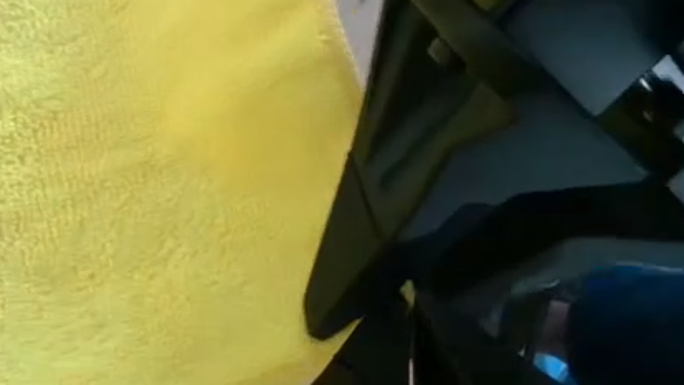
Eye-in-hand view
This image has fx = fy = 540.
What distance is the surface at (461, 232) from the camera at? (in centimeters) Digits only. 11.4
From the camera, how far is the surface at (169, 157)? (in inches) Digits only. 7.6
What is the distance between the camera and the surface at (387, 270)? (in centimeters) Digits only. 11.8
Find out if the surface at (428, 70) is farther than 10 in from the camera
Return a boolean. false
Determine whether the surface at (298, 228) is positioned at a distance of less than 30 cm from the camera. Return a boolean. true
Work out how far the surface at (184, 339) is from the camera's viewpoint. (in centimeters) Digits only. 19.6
